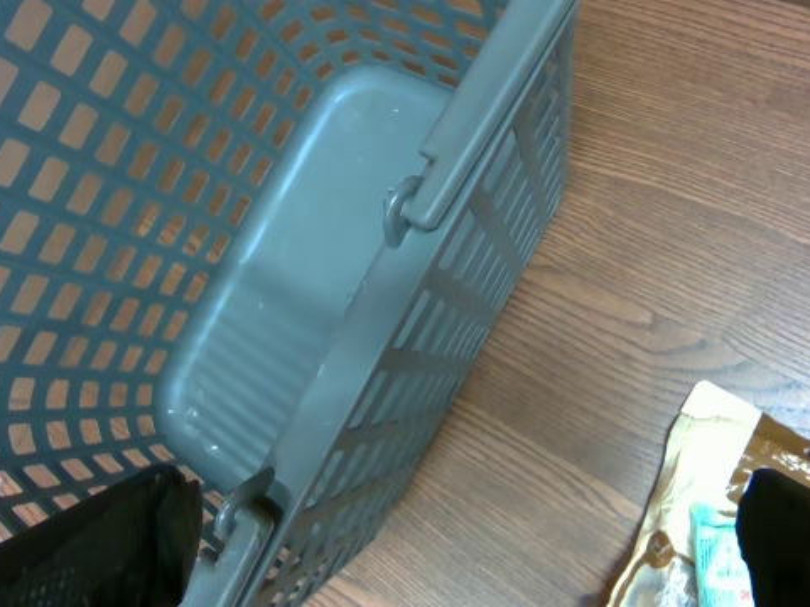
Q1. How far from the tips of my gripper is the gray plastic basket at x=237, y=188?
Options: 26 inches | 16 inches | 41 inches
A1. 16 inches

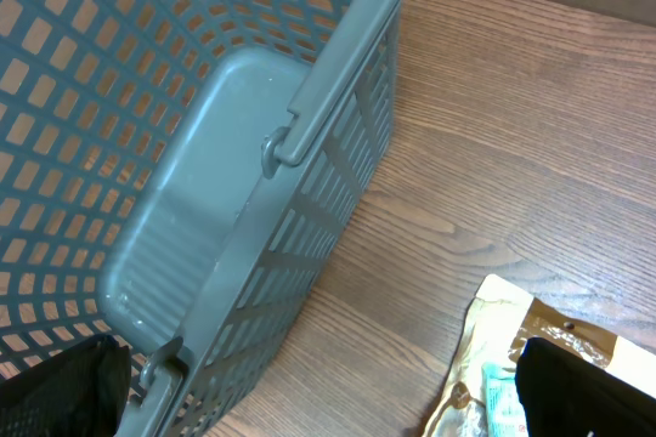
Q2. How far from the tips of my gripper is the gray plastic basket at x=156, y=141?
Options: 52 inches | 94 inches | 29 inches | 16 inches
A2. 16 inches

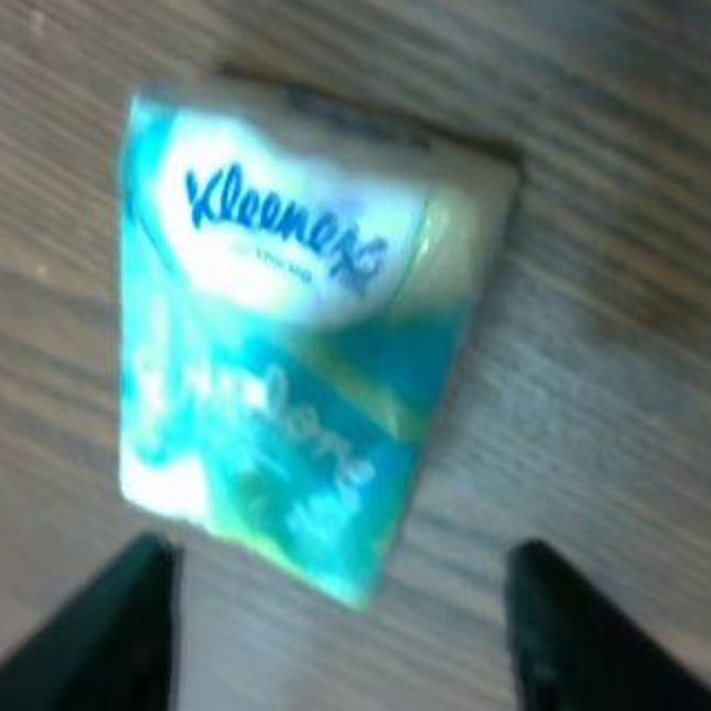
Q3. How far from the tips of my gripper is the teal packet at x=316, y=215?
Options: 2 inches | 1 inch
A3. 2 inches

